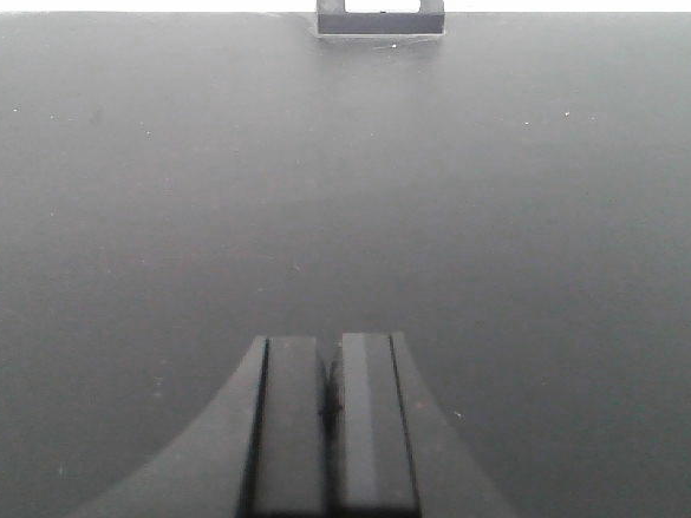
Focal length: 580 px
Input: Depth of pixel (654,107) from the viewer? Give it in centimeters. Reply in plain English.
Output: Approximately 53.6 centimetres.
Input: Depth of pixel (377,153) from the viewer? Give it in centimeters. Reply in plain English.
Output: Approximately 45.4 centimetres.
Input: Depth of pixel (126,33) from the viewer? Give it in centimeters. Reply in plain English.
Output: Approximately 65.3 centimetres.
